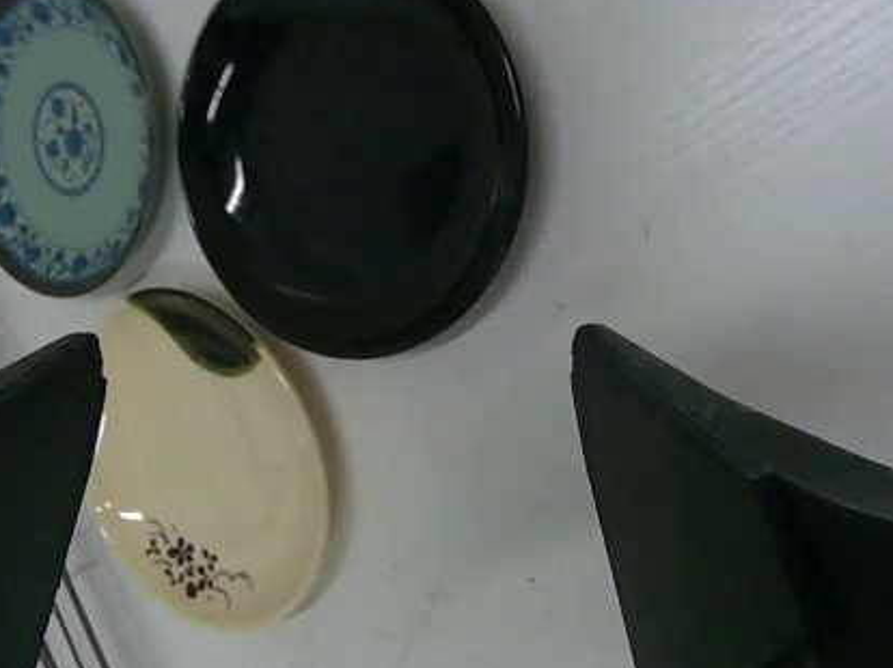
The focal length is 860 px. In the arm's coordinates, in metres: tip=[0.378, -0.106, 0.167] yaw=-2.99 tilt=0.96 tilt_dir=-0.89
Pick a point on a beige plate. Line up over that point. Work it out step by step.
Beige plate: pixel (205, 483)
Going straight down, the gripper lands at: (621, 264)
Error right in the image ≈ -0.188 m
Error up in the image ≈ -0.111 m
Image right, in the arm's axes = (cos(yaw), sin(yaw)) = (cos(-2.99), sin(-2.99)) = (-0.989, -0.151)
Image up, in the arm's axes = (-sin(yaw), cos(yaw)) = (0.151, -0.989)
Move = error right × image right + error up × image up = -0.188 × (-0.989, -0.151) + (-0.111) × (0.151, -0.989) = (0.169, 0.138) m
New position = tip + move = (0.378, -0.106) + (0.169, 0.138) = (0.547, 0.032) m
Length of the move = √(0.169² + 0.138²) = 0.218 m
Lined up to begin with (within 0.02 m)? 0.218 ≥ 0.02, so no
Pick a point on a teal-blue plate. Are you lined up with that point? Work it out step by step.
Teal-blue plate: pixel (57, 132)
Going straight down, the gripper lands at: (621, 264)
Error right in the image ≈ -0.274 m
Error up in the image ≈ 0.048 m
Image right, in the arm's axes = (cos(yaw), sin(yaw)) = (cos(-2.99), sin(-2.99)) = (-0.989, -0.151)
Image up, in the arm's axes = (-sin(yaw), cos(yaw)) = (0.151, -0.989)
Move = error right × image right + error up × image up = -0.274 × (-0.989, -0.151) + 0.048 × (0.151, -0.989) = (0.278, -0.006) m
New position = tip + move = (0.378, -0.106) + (0.278, -0.006) = (0.656, -0.112) m
Length of the move = √(0.278² + (-0.006)²) = 0.278 m
Lined up (within 0.02 m)? 0.278 ≥ 0.02, so no
